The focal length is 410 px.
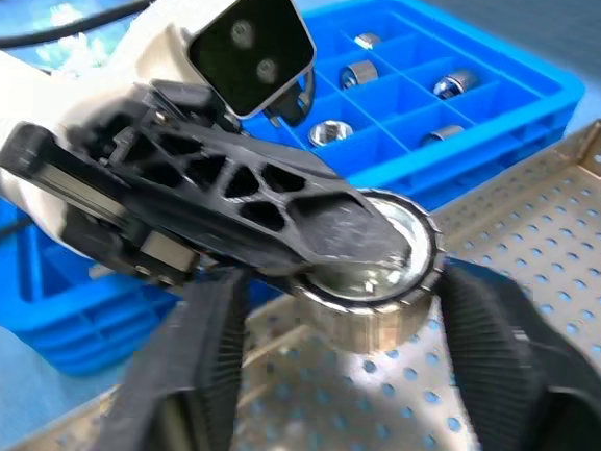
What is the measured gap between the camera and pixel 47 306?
17.7cm

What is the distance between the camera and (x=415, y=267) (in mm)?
95

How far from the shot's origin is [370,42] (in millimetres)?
363

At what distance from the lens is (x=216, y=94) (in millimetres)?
127

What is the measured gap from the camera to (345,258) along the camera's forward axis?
92 mm

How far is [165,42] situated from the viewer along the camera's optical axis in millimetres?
121

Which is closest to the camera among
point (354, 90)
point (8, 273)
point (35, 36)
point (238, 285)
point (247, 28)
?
point (238, 285)

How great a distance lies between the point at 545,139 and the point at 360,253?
0.24 meters

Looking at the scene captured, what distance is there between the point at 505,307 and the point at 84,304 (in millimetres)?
167

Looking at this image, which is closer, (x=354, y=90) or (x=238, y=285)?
(x=238, y=285)

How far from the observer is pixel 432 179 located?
241 millimetres

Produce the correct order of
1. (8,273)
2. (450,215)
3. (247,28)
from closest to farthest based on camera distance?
(247,28)
(8,273)
(450,215)

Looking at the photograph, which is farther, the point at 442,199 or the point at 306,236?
the point at 442,199

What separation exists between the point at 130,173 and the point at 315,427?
0.487 feet

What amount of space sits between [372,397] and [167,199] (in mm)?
151

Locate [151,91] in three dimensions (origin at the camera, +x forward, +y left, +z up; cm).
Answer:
(11.4, 4.1, 3.7)

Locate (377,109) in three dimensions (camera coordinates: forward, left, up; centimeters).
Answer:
(32.9, -6.2, 9.2)

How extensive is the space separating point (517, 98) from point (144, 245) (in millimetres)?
293

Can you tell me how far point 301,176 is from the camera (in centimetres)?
9.8

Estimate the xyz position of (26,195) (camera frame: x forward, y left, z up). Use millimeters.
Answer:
(112, 76, 8)

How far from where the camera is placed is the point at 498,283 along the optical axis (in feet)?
0.27

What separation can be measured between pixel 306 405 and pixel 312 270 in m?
0.13

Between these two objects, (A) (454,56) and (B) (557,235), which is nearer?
(B) (557,235)
